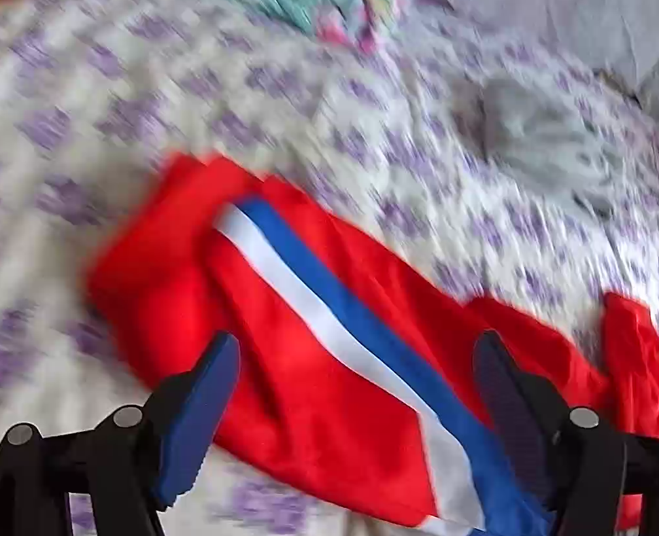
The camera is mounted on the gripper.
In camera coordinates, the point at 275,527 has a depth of 6.4 in.
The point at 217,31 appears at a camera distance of 15.3 in.
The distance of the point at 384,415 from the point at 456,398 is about 2.0 in.
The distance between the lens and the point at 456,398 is 9.1 in.
